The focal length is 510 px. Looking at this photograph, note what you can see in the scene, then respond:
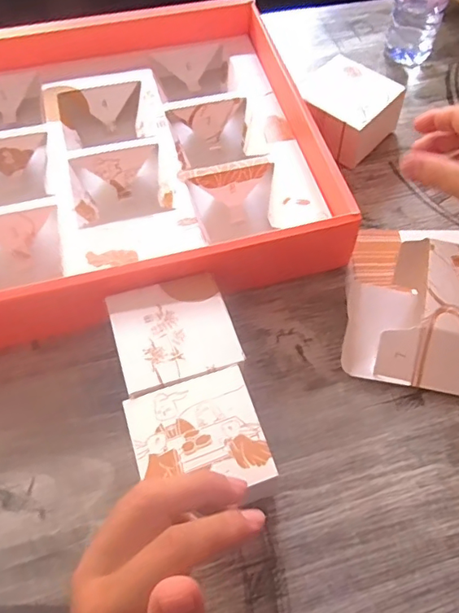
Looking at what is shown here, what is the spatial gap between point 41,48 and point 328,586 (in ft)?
1.912

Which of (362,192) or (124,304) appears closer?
(124,304)

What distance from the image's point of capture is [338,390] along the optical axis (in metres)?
0.409

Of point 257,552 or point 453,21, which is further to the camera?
point 453,21

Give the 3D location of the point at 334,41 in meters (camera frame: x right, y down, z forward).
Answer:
(0.135, -0.335, 0.650)

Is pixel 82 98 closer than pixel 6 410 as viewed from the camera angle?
No

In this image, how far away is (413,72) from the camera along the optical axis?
619 mm

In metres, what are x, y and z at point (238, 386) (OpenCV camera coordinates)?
(0.007, 0.058, 0.361)

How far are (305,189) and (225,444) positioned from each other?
0.819ft

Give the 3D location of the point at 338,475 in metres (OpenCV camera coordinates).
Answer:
(0.083, 0.129, 0.375)

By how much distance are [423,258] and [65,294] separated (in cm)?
29.5

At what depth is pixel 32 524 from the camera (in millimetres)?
367

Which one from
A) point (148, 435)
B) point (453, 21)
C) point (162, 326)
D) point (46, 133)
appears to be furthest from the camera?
point (453, 21)

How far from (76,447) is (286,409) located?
0.165 metres

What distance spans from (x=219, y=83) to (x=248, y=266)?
0.284 meters

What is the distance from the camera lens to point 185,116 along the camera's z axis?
535 mm

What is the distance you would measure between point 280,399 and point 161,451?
0.112 metres

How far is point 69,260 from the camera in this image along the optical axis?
44.8cm

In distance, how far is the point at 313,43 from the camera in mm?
656

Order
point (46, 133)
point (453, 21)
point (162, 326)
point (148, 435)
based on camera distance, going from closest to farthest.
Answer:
point (148, 435) → point (162, 326) → point (46, 133) → point (453, 21)

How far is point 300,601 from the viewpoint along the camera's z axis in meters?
0.333

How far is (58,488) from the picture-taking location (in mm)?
380

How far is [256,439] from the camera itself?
1.109 feet
